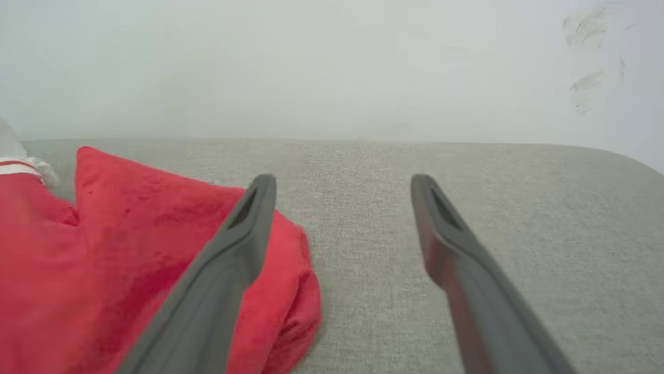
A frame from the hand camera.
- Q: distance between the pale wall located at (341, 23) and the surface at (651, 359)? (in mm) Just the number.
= 503
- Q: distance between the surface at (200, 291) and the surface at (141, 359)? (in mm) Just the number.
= 16
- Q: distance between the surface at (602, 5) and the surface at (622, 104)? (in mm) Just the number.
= 173
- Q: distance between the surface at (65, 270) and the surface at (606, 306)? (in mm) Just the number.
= 318
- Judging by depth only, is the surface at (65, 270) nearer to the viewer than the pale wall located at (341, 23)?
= Yes
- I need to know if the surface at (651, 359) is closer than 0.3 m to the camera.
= Yes
